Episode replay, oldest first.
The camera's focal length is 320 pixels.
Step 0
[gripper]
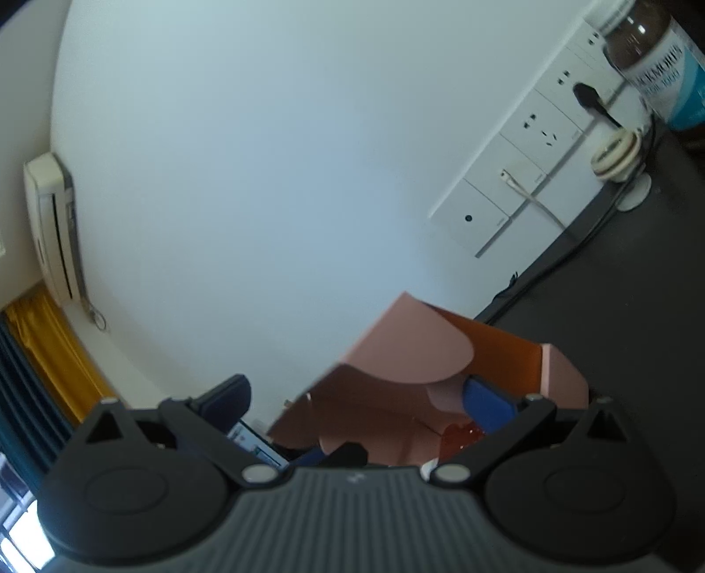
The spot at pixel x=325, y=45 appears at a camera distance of 38.8 cm.
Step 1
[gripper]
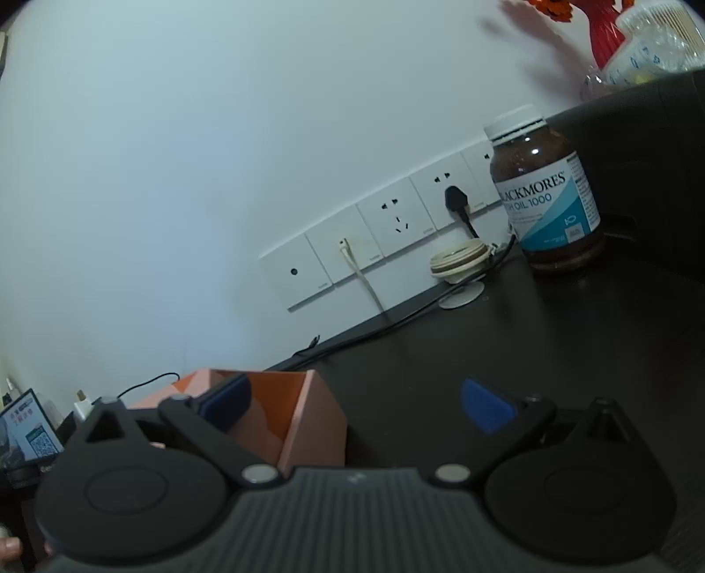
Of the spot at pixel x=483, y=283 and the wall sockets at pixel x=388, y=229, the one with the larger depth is the wall sockets at pixel x=388, y=229.
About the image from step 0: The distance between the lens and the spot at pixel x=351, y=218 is 53.5 cm.
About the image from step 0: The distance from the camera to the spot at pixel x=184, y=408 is 8.0 cm.
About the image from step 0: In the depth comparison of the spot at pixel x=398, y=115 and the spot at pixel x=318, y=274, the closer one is the spot at pixel x=398, y=115.
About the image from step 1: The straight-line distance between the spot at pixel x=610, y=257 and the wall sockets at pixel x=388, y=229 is 29.7 cm.
